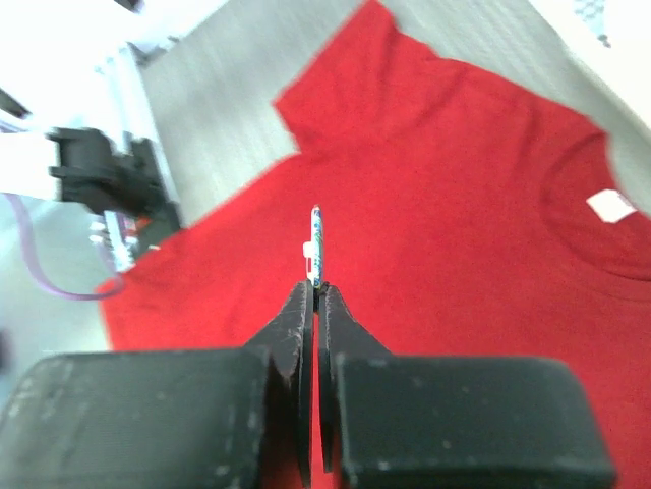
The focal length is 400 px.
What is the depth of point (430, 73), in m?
0.449
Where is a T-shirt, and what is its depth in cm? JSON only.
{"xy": [451, 178], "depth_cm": 42.1}
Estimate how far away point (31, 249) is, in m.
0.683
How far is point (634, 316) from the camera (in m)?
0.335
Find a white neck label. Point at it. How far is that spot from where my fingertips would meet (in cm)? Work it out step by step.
Where the fingertips would meet: pixel (319, 292), depth ≈ 14.9 cm
White neck label: pixel (608, 204), depth ≈ 35.6 cm
Ahead = object depth − fingertip depth = 35.6 − 14.9 = 20.7 cm
Right of the fingertips ≈ 25.7 cm
Down from the fingertips ≈ -5.4 cm
Total distance = √(ahead² + right² + down²) = √(20.7² + 25.7² + (-5.4)²) = 33.4 cm
